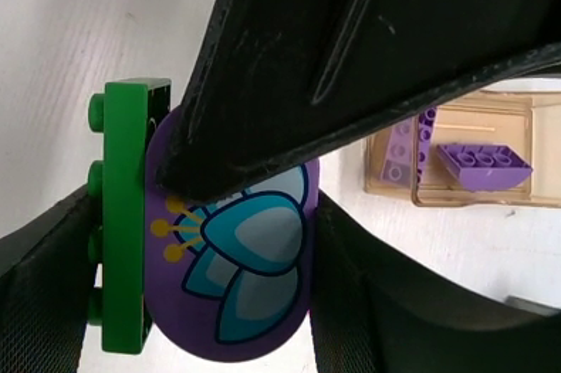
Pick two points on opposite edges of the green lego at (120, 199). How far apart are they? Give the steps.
Physical size ≈ 6.4 cm
Endpoints: (107, 351), (131, 80)
Size in the image = √((131 − 107)² + (351 − 80)²) = 272 px
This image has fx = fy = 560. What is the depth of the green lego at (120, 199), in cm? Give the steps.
Depth = focal length × physical size / size in the image = 560 × 6.4 / 272 = 13.2 cm
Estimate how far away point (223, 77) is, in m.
0.110
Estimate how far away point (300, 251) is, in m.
0.123
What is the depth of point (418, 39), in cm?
10.1
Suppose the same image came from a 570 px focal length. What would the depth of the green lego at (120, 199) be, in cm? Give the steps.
Depth = focal length × physical size / size in the image = 570 × 6.4 / 272 = 13.4 cm
